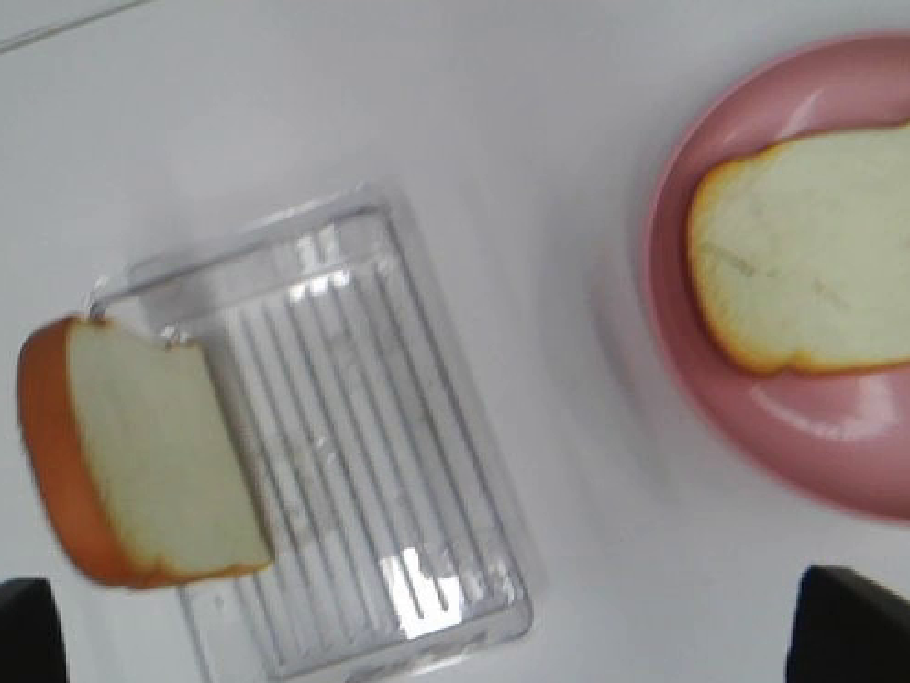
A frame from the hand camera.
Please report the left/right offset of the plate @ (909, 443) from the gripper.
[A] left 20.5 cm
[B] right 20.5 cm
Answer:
[B] right 20.5 cm
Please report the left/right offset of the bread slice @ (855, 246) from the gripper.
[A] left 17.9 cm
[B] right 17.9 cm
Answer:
[B] right 17.9 cm
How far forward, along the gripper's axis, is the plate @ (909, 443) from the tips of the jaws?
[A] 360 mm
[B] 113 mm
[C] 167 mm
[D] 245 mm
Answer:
[D] 245 mm
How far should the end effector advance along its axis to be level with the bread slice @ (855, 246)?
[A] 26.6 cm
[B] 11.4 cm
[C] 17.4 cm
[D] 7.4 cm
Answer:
[A] 26.6 cm
